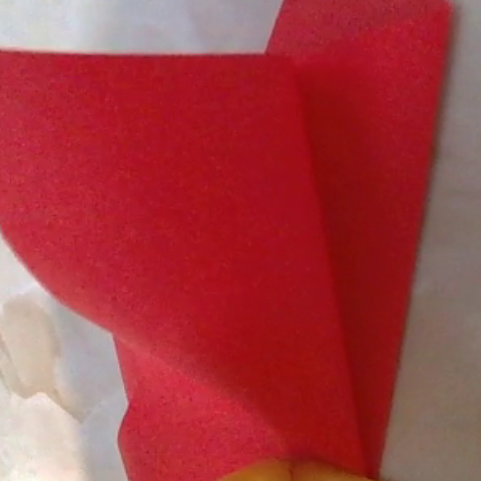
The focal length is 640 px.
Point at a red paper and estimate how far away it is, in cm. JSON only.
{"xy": [197, 202], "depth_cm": 7.9}
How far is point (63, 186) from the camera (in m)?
0.09
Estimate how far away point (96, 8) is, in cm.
10.1
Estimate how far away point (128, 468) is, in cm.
12.5
